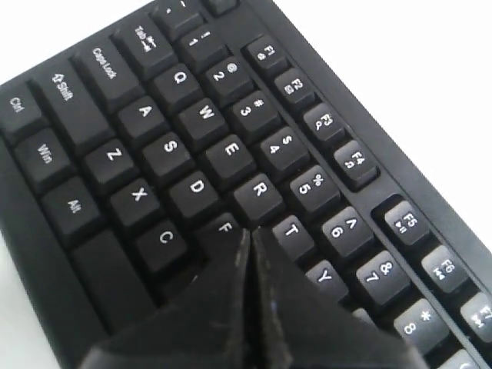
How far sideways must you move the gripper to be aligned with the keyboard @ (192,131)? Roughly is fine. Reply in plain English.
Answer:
Lining my fingers up with the keyboard @ (192,131) takes a sideways move of 2 centimetres to the left.
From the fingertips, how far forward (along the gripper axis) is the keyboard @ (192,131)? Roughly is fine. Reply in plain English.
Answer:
Along the tool axis, the keyboard @ (192,131) sits beyond the tool tip by 4 centimetres.
